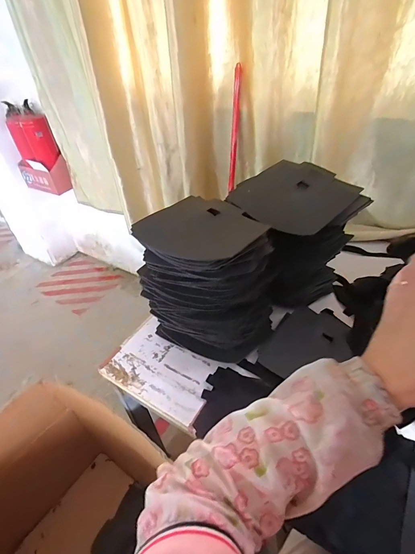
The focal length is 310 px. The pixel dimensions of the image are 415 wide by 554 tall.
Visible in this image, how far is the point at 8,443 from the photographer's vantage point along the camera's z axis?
2.869 ft

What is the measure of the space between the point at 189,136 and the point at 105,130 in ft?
1.326

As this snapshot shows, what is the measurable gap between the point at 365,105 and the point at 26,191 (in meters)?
1.825

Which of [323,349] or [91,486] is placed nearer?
[323,349]

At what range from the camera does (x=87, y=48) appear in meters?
1.125

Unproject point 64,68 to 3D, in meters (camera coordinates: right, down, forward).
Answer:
(-0.607, -0.887, 1.334)

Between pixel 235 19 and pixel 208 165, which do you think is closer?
pixel 235 19

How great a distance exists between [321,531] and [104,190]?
1.657 meters

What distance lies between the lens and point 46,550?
40.72 inches

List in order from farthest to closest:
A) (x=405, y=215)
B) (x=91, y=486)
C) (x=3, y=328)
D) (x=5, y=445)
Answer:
(x=3, y=328)
(x=91, y=486)
(x=405, y=215)
(x=5, y=445)

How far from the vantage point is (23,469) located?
104.8 centimetres

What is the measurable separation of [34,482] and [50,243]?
146.6cm

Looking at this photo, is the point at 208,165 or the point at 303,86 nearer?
the point at 303,86

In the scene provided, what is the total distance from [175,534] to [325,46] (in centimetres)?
99.6

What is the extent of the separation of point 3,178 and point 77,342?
1.074 metres

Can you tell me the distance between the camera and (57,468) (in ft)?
3.713

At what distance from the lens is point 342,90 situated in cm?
81.7

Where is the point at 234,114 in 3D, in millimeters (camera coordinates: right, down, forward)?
(94, -561, 1085)

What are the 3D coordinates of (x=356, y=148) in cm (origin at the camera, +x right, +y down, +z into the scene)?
(43.7, -37.6, 91.9)

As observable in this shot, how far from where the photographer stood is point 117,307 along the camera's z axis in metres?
1.831

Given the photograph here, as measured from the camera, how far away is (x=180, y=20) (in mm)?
914

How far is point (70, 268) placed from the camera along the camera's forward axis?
221.6cm

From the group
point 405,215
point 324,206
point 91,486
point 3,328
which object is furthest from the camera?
point 3,328
